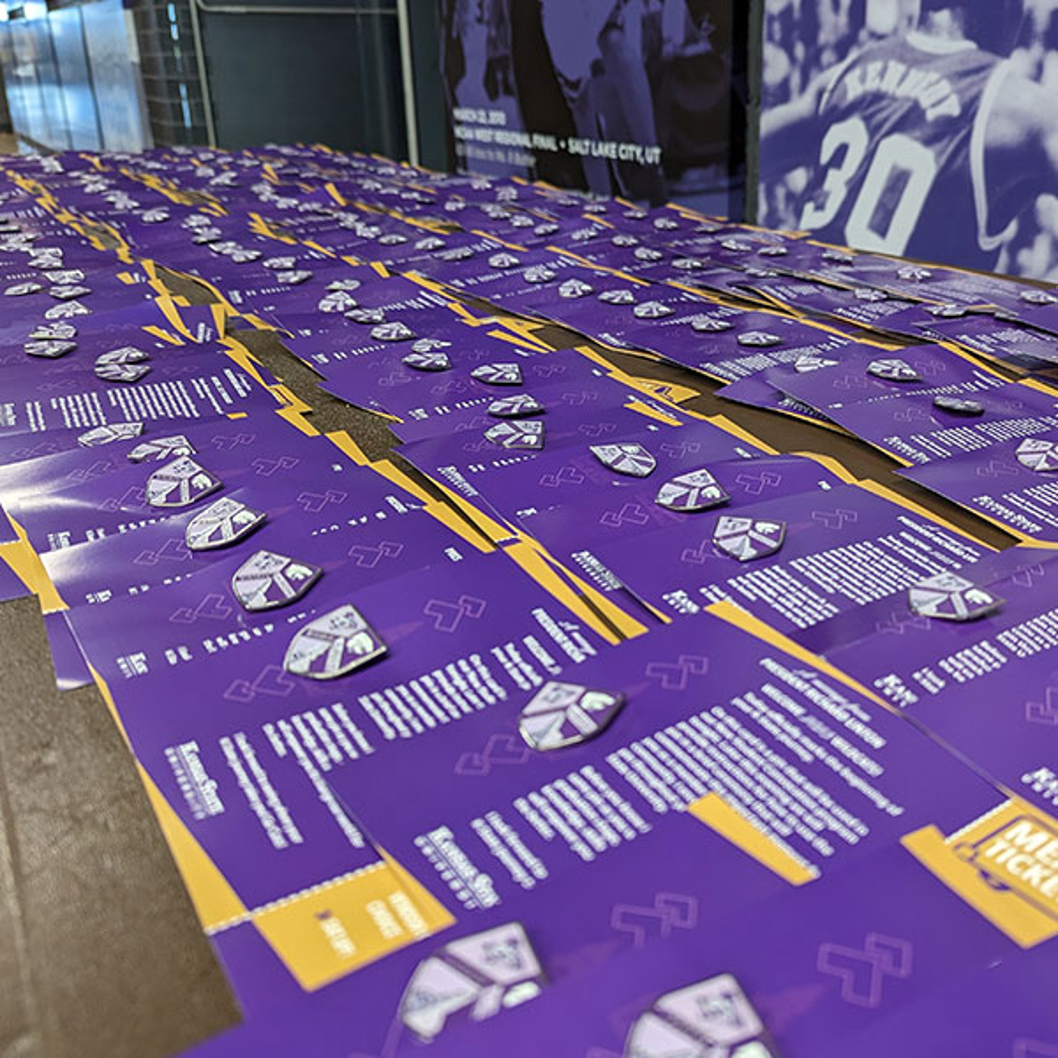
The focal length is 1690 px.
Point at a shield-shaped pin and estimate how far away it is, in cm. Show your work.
Position in the image: (471, 981)
Opposite edges: (401, 1016), (533, 951)
Size in pixels = √((533 - 401)² + (1016 - 951)²) = 147 px
True size ≈ 2.9 cm
Depth = focal length × true size / size in pixels = 1690 × 2.9 / 147 = 33.3 cm
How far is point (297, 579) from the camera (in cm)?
48.6
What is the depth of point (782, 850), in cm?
36.7
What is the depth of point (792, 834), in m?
0.371
